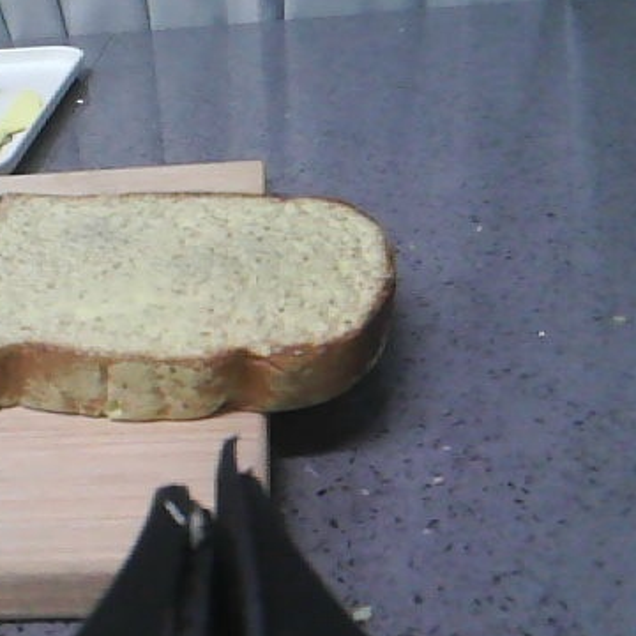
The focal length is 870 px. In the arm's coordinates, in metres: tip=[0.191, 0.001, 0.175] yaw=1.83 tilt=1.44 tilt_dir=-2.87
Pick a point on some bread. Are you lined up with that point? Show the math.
Bread: at (166, 304)
Going straight down, the gripper lands: below the picture
Gap right in the picture ≈ -0.014 m
Gap up in the picture ≈ 0.132 m
Picture right, in the arm's axes = (cos(yaw), sin(yaw)) = (cos(1.83), sin(1.83)) = (-0.256, 0.967)
Picture up, in the arm's axes = (-sin(yaw), cos(yaw)) = (-0.967, -0.256)
Move = gap right × picture right + gap up × picture up = -0.014 × (-0.256, 0.967) + 0.132 × (-0.967, -0.256) = (-0.124, -0.047) m
Goal = tip + move = (0.191, 0.001) + (-0.124, -0.047) = (0.067, -0.046) m
Distance to move = √((-0.124)² + (-0.047)²) = 0.133 m
Lined up (within 0.02 m)? 0.133 ≥ 0.02, so no
